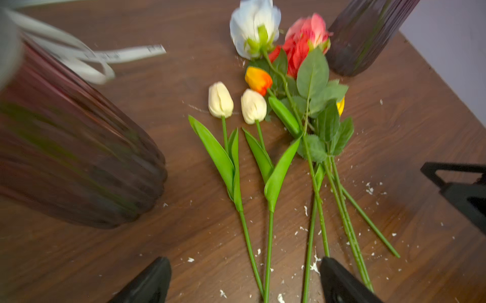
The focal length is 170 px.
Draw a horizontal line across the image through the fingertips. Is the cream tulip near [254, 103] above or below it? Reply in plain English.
The cream tulip near [254, 103] appears above the fingertips in the image.
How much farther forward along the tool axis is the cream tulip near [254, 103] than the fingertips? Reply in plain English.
Along the gripper's pointing direction, the cream tulip near [254, 103] lies ahead of the fingertips by 186 mm.
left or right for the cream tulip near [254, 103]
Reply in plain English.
Relative to the end effector, the cream tulip near [254, 103] falls on the right.
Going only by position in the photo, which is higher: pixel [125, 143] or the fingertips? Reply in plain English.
In the photo, pixel [125, 143] appears higher than the fingertips.
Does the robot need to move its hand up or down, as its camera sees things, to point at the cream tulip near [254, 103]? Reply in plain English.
For the jaws to point directly at the cream tulip near [254, 103], the camera frame direction is up.
